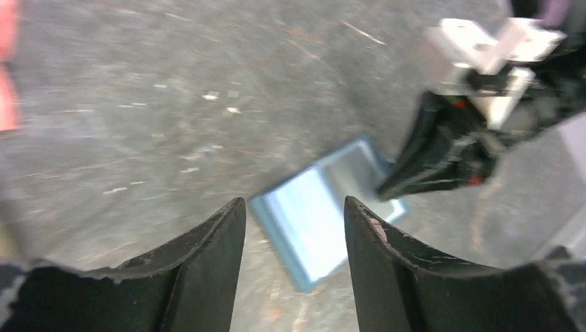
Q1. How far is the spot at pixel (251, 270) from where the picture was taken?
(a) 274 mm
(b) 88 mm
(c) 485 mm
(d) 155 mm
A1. (a) 274 mm

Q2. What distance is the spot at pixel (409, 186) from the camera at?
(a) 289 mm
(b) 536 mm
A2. (a) 289 mm

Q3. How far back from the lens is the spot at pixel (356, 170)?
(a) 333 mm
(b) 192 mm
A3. (a) 333 mm

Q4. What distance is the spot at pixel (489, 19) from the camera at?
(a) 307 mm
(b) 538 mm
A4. (b) 538 mm

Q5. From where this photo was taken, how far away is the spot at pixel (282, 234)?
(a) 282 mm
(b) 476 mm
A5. (a) 282 mm

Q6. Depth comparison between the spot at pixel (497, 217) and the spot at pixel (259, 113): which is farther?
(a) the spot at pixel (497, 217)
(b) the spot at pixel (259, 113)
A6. (a) the spot at pixel (497, 217)

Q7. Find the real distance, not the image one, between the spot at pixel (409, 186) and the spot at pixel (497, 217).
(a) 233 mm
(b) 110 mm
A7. (a) 233 mm

